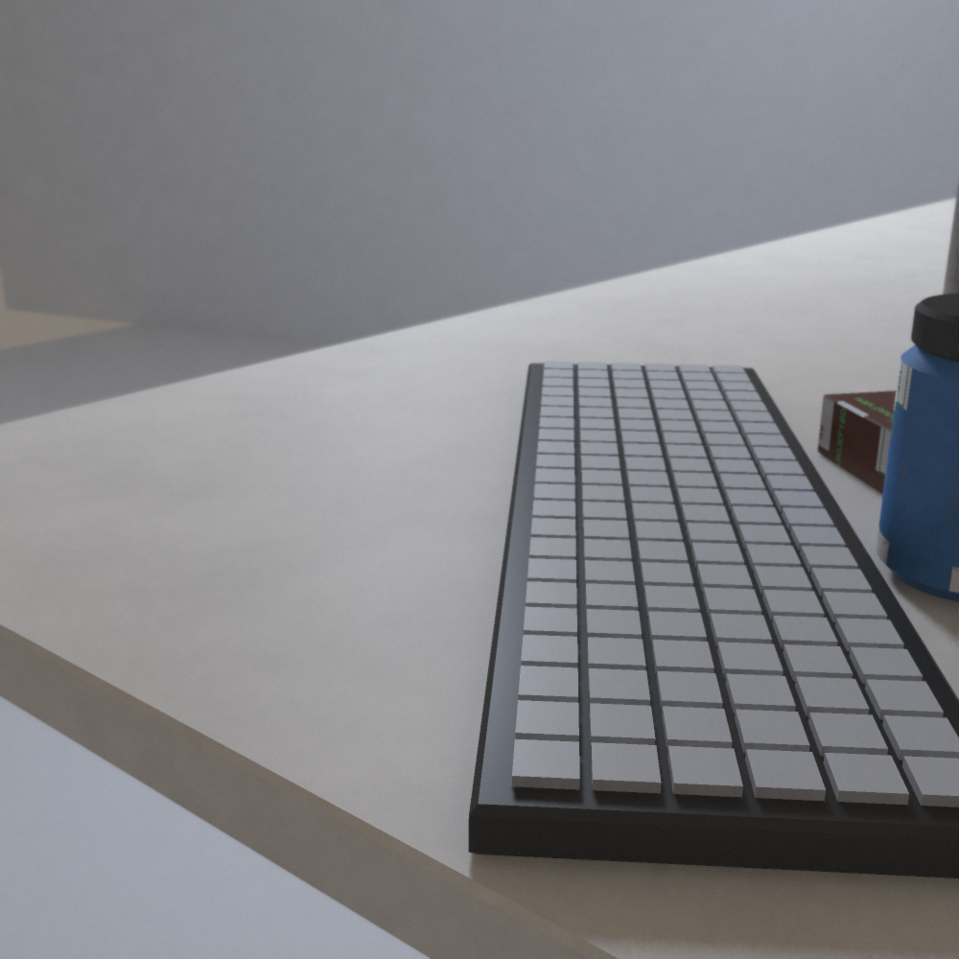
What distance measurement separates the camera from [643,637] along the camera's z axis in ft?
1.147

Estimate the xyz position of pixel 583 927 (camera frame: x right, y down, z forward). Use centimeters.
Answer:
(2.2, 9.7, 25.1)

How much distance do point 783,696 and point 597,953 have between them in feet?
0.316

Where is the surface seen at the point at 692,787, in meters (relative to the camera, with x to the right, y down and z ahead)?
(0.050, 0.072, 0.273)

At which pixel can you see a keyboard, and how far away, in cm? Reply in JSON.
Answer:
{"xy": [700, 646], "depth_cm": 33.8}

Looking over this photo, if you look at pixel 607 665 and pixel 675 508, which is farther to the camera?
pixel 675 508

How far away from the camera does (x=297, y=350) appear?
4.761 meters

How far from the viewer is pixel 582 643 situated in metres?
0.345

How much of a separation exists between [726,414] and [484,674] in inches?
10.09

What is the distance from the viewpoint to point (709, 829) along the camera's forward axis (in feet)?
0.871

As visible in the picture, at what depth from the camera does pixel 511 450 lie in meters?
0.565

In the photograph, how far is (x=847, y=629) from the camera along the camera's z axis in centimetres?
34.9

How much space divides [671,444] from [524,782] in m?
0.272

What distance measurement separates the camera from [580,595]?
377 mm

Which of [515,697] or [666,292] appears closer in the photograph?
[515,697]

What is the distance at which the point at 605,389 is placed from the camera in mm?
607

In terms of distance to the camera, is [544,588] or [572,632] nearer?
[572,632]

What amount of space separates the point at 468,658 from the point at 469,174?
4.155 metres
